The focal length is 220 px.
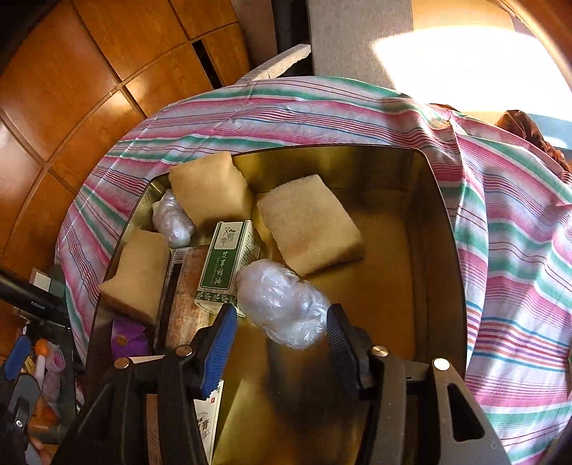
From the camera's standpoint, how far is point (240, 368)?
0.150 m

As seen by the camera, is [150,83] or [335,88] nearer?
[335,88]

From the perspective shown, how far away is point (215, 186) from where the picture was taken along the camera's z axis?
0.164 metres

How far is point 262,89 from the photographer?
31.5 centimetres

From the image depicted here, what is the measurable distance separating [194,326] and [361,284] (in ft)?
0.430

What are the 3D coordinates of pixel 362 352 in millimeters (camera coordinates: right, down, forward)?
(31, 39, 74)

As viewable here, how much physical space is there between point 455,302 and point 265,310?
4.42 inches

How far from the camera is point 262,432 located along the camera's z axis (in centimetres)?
12.3

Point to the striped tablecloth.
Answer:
(518, 250)

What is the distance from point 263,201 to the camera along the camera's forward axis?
0.168m

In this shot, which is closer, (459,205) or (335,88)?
(459,205)

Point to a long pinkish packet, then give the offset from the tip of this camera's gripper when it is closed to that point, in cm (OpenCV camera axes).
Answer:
(186, 297), offset (-7.8, 0.2, 3.6)

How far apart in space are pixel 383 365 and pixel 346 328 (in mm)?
26

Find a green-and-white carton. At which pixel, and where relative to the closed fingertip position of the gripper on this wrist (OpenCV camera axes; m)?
(226, 264), offset (-0.040, -0.026, 0.027)

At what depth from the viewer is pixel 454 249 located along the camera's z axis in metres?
0.095

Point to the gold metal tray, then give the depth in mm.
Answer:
(443, 229), 108 mm

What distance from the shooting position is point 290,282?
138 millimetres

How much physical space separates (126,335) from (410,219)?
0.861 feet

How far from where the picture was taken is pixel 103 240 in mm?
281

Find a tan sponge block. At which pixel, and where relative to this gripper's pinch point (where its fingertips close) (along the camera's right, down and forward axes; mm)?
[311, 229], offset (19, -51, 17)

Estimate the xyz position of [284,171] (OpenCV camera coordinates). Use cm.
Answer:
(0.3, -7.1, 18.9)

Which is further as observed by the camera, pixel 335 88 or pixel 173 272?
pixel 335 88
